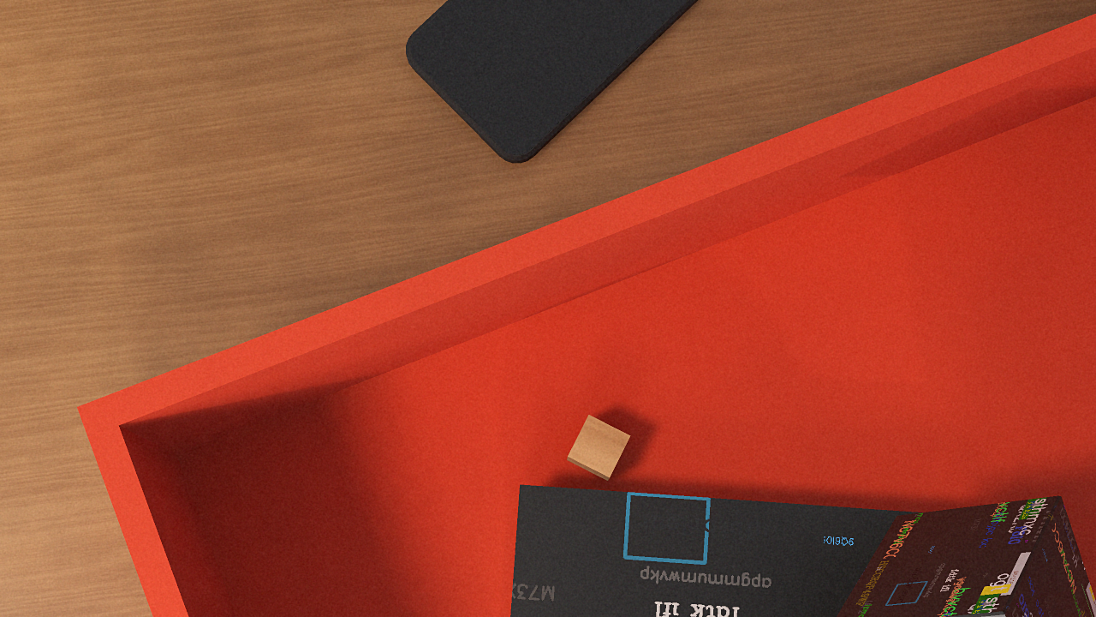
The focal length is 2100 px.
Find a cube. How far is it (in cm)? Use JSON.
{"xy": [598, 447], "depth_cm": 79.6}
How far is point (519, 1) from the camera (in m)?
0.835
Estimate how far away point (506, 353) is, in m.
0.819
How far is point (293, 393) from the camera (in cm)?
77.7
